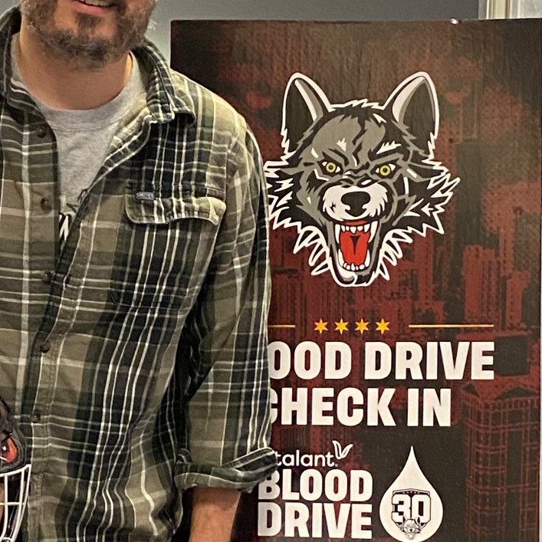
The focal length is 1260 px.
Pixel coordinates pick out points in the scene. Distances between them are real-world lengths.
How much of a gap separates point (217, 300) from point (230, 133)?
0.22 m

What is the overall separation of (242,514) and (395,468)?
243 mm

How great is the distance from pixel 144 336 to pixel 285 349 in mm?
374

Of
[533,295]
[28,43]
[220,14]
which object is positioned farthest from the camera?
[220,14]

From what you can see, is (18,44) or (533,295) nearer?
(18,44)

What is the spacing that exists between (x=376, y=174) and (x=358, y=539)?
56cm

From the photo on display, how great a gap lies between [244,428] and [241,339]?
0.39 ft

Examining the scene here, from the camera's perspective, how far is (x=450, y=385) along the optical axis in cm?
192

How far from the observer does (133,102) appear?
1582mm

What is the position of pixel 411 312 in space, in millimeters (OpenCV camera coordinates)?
(214, 63, 1922)

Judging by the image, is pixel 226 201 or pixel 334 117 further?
pixel 334 117

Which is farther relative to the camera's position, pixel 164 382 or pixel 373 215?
pixel 373 215

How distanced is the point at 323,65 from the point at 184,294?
51 centimetres

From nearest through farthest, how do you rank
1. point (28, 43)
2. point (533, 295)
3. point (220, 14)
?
1. point (28, 43)
2. point (533, 295)
3. point (220, 14)

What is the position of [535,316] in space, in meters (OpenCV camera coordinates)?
(0.40, 0.07, 1.92)

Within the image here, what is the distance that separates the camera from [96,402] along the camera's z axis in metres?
1.56

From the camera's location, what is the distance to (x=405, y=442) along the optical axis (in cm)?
192

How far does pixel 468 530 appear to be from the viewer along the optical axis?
1.92 metres

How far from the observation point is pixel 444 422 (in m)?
1.92

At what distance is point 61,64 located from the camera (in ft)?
5.01

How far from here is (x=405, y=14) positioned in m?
10.3

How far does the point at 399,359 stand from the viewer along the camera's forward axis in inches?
75.6

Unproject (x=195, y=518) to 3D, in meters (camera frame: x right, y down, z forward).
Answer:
(-0.10, 0.33, 1.66)
